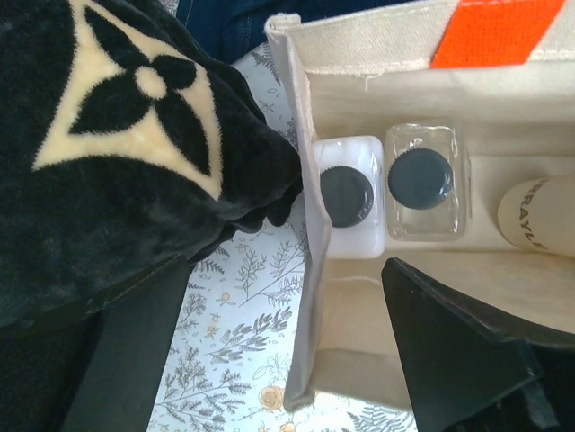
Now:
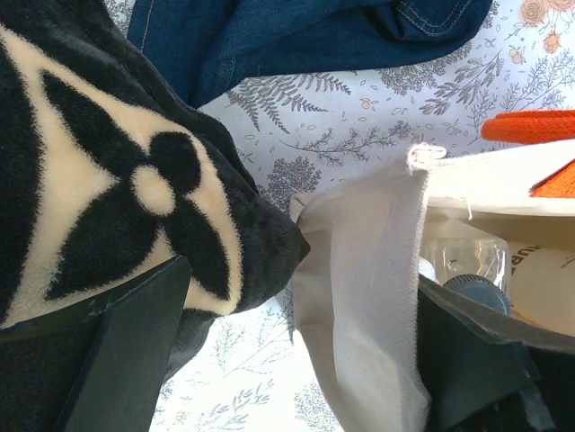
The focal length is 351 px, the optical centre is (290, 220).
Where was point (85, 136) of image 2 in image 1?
[106, 43]
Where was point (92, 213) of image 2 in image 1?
[102, 86]
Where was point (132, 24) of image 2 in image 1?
[180, 7]
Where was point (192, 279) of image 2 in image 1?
[173, 145]
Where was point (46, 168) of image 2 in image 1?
[77, 56]
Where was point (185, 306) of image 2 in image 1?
[169, 167]
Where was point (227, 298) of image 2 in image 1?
[209, 174]
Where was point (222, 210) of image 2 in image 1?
[207, 107]
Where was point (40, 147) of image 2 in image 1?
[75, 44]
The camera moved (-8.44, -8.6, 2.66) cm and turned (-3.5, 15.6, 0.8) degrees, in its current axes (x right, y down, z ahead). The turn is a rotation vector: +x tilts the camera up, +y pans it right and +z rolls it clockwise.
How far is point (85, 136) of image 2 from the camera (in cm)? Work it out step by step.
Match in image 1: (106, 43)
Lens distortion: small
Corrected for the turn = (106, 43) rotated by (3.5, -15.6, -0.8) degrees = (-55, -25)
Disparity in y = -25 - 136 = -161 px
Pixels from centre = -25 - 220 = -245 px
Depth = (focal length * move down - pixels from centre * move ahead) / disparity = (351 * (-8.6) - (-245) * 2.66) / (-161) = (-3018.6 - (-651.7)) / (-161) = -2366.9 / (-161) = 14.7 cm
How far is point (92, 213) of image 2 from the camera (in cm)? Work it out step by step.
Match in image 1: (102, 86)
Lens distortion: small
Corrected for the turn = (102, 86) rotated by (3.5, -15.6, -0.8) degrees = (-58, 31)
Disparity in y = 31 - 213 = -182 px
Pixels from centre = 31 - 220 = -189 px
Depth = (focal length * move down - pixels from centre * move ahead) / disparity = (351 * (-8.6) - (-189) * 2.66) / (-182) = (-3018.6 - (-502.74)) / (-182) = -2515.86 / (-182) = 13.8 cm
